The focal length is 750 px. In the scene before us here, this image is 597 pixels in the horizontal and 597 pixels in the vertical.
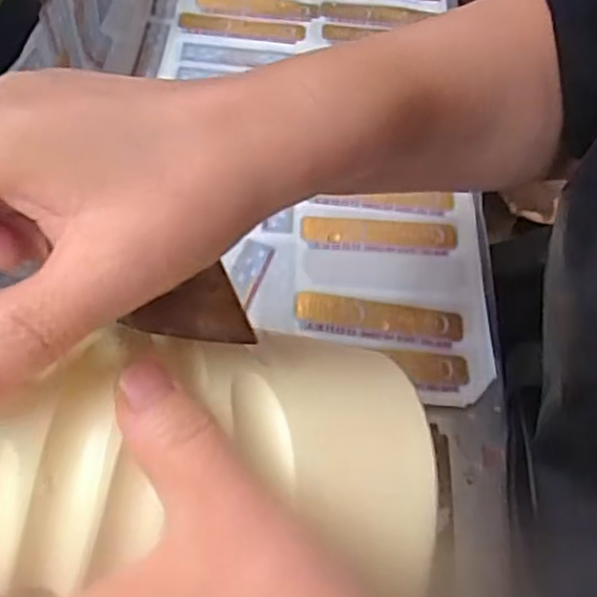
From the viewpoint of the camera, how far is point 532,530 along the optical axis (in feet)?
1.07

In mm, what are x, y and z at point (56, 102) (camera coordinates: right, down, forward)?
(-68, -56, 205)

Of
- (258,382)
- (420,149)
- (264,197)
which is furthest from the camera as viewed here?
(420,149)

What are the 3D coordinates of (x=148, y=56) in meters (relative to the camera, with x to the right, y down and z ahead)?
(-0.107, -0.174, 0.515)

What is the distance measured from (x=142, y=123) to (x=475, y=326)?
0.27m

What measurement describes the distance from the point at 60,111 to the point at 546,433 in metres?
0.23

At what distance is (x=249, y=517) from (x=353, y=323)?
22.6cm

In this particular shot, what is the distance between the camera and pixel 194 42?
52.1cm

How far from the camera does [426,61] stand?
11.18 inches

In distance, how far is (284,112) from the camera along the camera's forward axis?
22.1 centimetres

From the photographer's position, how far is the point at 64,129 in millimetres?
201

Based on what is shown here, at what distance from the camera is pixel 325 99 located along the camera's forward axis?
23.4 centimetres

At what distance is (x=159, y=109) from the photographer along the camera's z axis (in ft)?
0.70

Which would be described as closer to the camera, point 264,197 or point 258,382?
point 264,197

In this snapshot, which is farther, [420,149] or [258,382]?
[420,149]

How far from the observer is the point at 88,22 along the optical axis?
18.97 inches

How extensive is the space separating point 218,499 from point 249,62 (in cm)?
38.4

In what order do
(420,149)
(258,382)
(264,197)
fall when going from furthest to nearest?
1. (420,149)
2. (258,382)
3. (264,197)

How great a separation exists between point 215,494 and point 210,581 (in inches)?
0.80

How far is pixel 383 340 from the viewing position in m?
0.42

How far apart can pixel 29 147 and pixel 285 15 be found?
0.39 meters

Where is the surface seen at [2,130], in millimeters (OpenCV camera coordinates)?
(-79, -45, 196)
